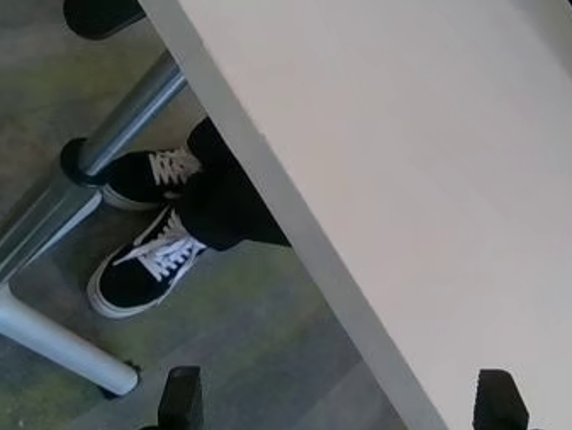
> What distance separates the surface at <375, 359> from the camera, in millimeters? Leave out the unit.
220
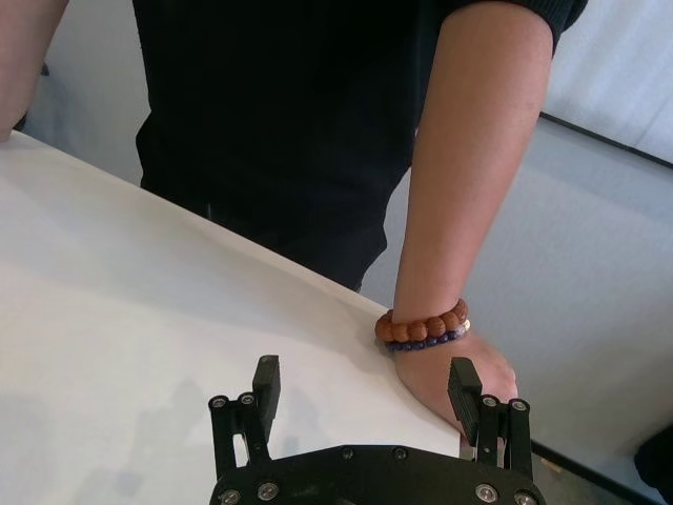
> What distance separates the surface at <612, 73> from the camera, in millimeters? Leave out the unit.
980
